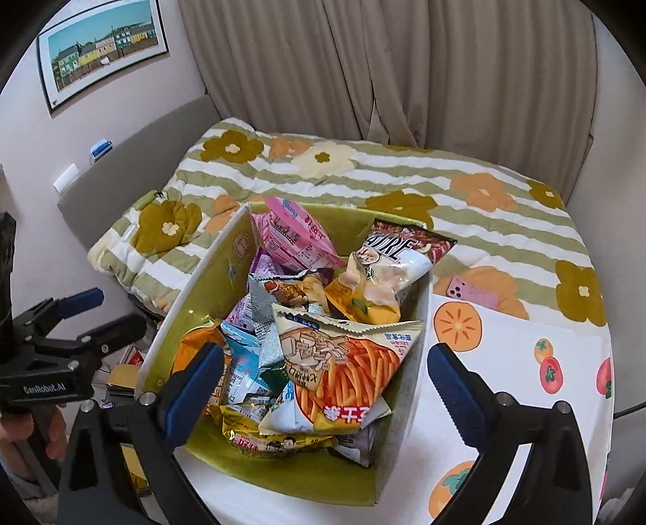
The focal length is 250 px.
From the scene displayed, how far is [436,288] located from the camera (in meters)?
0.581

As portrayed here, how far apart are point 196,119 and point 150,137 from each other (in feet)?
1.030

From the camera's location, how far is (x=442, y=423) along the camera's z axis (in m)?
0.240

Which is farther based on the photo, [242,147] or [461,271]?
[242,147]

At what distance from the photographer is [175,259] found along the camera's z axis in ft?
2.285

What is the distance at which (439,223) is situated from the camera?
70.1cm

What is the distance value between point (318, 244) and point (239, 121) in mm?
1269

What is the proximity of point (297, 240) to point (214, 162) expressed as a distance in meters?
0.926

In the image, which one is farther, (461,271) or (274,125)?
(274,125)

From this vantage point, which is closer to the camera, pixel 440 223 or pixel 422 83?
pixel 440 223

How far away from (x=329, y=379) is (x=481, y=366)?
0.256 m

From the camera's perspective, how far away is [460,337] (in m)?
0.308

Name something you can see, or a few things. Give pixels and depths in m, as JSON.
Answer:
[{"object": "yellow-and-brown bag", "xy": [387, 275], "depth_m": 0.208}, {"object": "pink bag", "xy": [294, 238], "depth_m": 0.270}, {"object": "pink phone", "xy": [470, 293], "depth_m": 0.557}]

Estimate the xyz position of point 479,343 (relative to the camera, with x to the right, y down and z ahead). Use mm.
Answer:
(224, 99, 296)

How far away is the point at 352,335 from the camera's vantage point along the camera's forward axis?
6.50 inches

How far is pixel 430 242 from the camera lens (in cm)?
21.4

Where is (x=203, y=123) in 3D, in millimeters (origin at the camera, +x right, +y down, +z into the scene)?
(-680, -858, 1094)

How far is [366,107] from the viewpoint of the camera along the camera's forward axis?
1017mm
